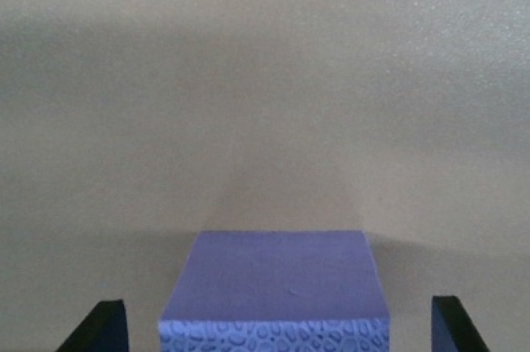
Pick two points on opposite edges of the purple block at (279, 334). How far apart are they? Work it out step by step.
Real size ≈ 5.7 cm
Opposite edges: (159, 336), (389, 333)
Size in the image = √((389 − 159)² + (336 − 333)²) = 230 px
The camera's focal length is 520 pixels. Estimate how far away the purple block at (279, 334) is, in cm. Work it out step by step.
Depth = focal length × real size ÷ size in the image = 520 × 5.7 ÷ 230 = 12.9 cm
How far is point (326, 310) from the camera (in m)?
0.134
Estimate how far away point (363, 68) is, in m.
0.179
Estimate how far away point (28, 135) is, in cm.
17.9
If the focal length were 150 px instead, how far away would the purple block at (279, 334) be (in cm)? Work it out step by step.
Depth = focal length × real size ÷ size in the image = 150 × 5.7 ÷ 230 = 3.7 cm
